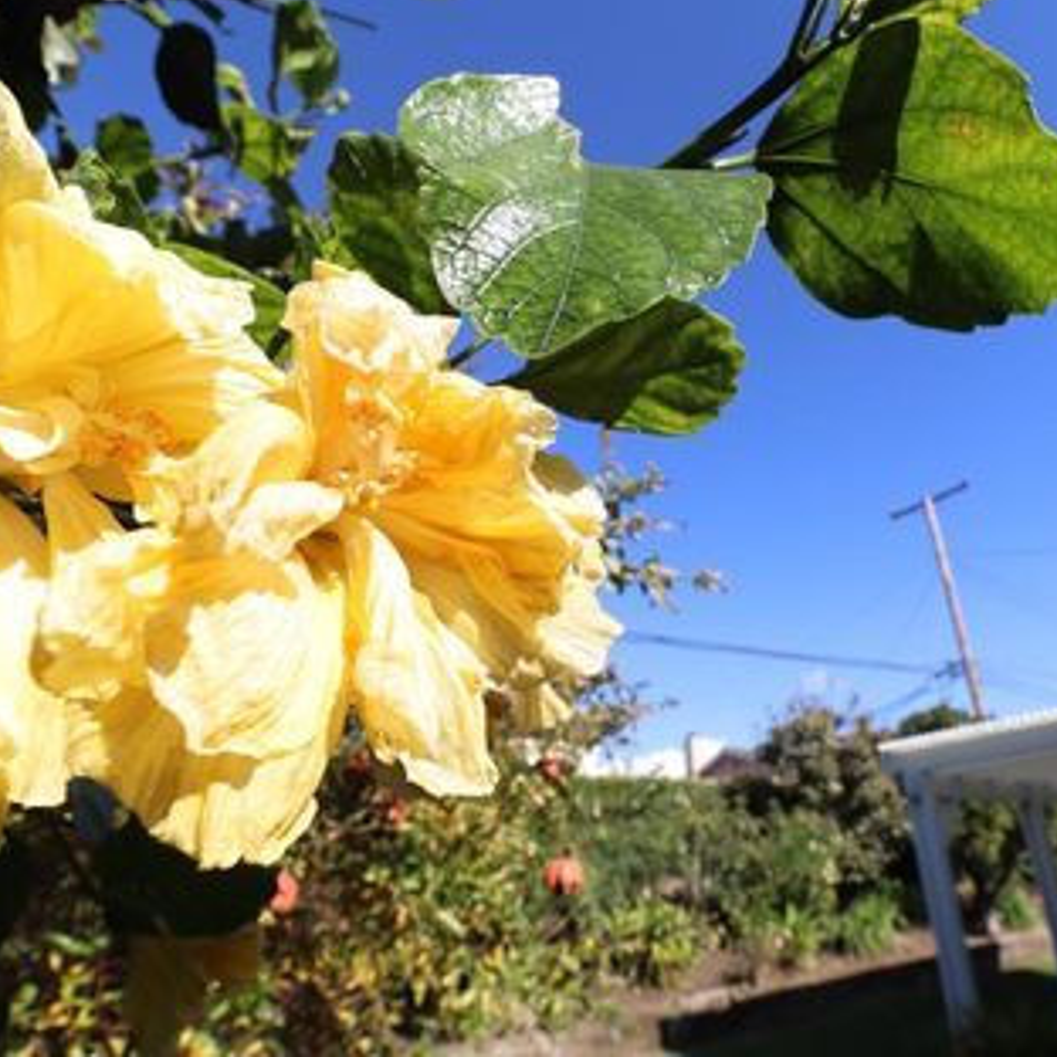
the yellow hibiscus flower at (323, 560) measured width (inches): 4.3
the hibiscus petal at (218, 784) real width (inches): 1.7
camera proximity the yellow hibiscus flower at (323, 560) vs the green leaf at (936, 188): yellow hibiscus flower
